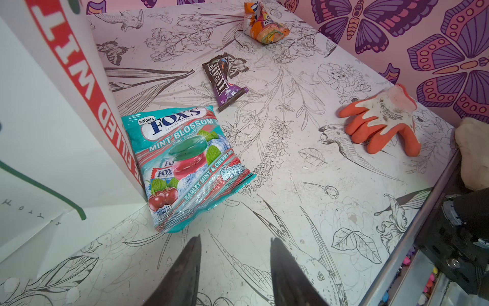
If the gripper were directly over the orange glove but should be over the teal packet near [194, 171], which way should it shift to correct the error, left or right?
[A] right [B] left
[B] left
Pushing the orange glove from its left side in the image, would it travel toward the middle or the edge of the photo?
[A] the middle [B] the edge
[B] the edge
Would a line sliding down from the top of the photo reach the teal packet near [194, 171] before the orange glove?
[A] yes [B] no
[B] no
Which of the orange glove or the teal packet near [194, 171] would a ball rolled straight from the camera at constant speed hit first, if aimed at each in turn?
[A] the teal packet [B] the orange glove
[A] the teal packet
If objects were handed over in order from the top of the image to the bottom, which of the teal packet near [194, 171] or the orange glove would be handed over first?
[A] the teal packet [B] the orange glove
[B] the orange glove
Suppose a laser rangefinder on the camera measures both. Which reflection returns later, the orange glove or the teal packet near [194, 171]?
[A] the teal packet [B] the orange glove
[B] the orange glove
